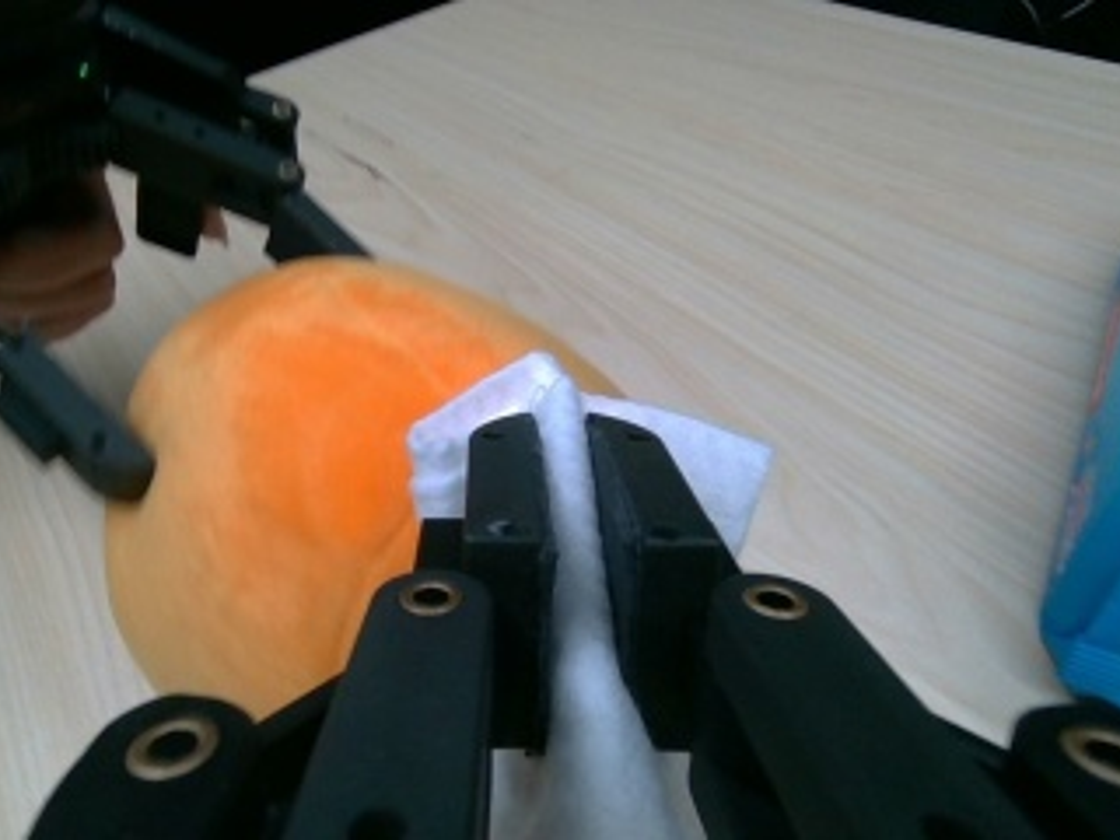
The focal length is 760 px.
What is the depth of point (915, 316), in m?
0.282
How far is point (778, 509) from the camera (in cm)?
23.0
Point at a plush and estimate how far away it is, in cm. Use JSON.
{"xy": [299, 372], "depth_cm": 14.0}
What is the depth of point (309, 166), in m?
0.426
